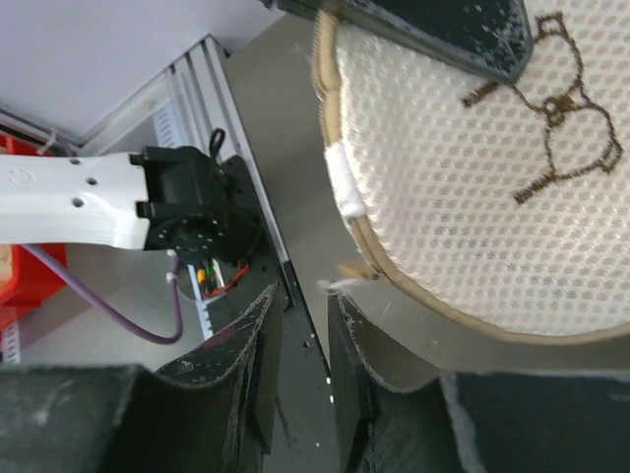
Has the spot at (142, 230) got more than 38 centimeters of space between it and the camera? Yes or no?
No
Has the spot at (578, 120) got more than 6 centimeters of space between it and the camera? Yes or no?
Yes
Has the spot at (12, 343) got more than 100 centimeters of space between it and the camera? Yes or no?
No
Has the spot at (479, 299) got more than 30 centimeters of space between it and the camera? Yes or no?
No
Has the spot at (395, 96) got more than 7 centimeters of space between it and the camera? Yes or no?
Yes
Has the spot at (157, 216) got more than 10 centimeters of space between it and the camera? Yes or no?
Yes
